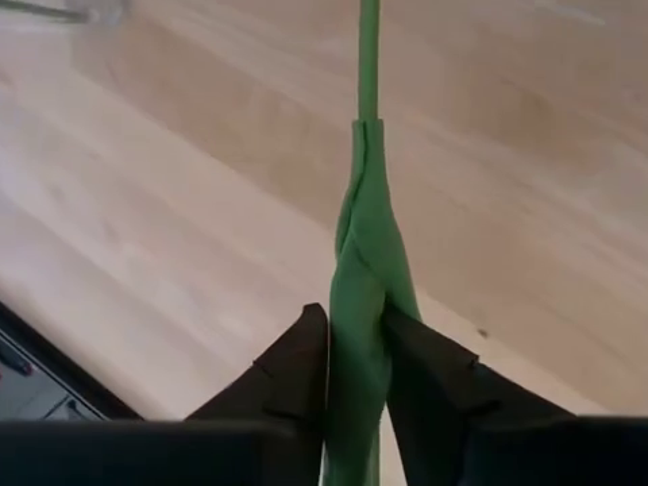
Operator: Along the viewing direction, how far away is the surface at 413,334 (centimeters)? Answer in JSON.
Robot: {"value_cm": 8.4}
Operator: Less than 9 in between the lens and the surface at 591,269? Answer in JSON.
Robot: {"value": true}
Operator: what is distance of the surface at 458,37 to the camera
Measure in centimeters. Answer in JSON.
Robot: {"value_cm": 14.8}
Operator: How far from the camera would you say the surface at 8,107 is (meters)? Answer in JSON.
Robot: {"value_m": 0.289}
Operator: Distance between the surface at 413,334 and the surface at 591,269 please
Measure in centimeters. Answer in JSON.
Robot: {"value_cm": 11.3}
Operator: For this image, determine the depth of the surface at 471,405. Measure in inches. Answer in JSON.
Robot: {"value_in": 2.4}
